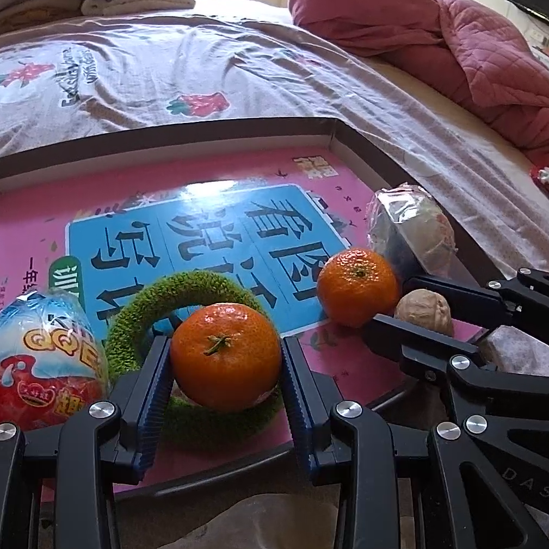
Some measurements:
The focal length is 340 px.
How wide must the gripper open to fit around the tangerine at 227,358? (in meters)
Answer:
0.036 m
Find the depth of the tangerine at 227,358. (in meters)
Answer:
0.098 m
